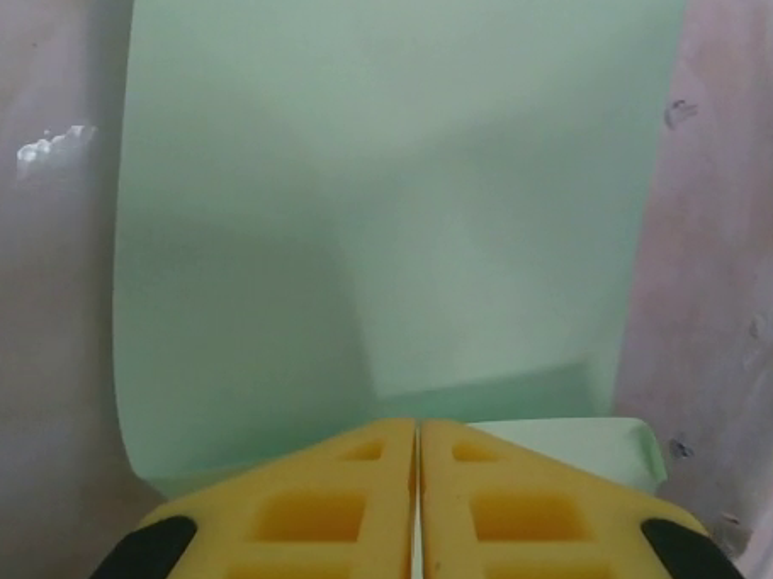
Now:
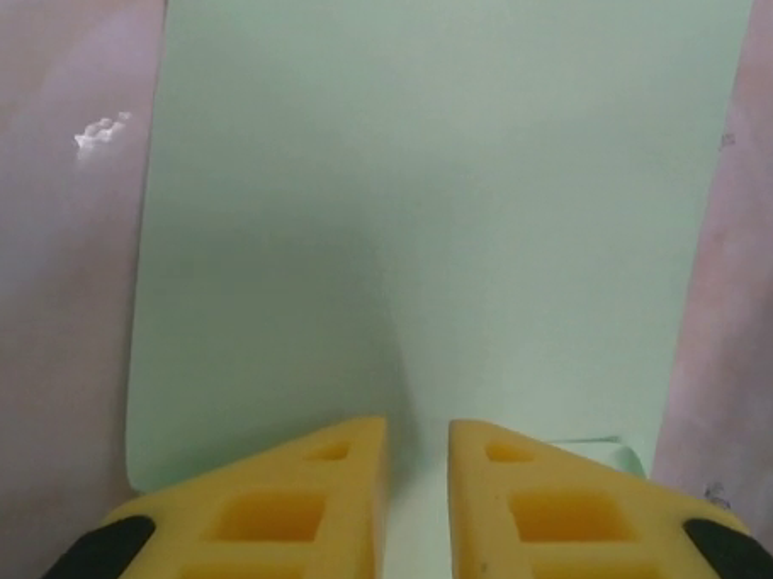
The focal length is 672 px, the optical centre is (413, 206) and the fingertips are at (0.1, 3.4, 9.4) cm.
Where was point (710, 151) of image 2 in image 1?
[654, 135]
